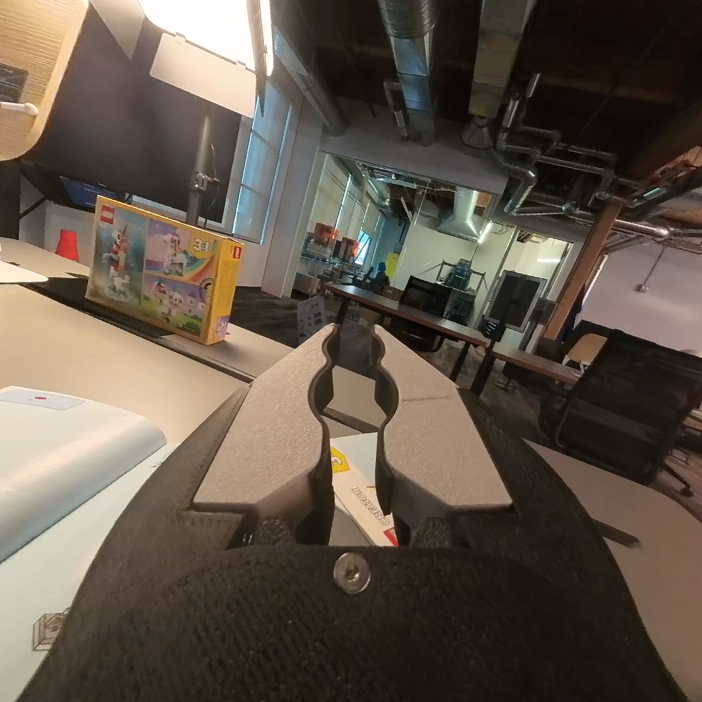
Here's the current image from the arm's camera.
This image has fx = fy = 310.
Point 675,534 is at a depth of 0.320 m.
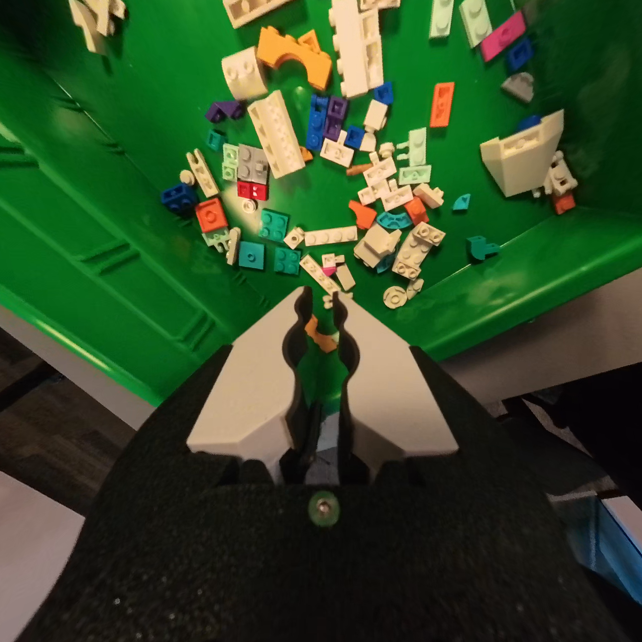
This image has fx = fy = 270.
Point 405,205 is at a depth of 0.152 m.
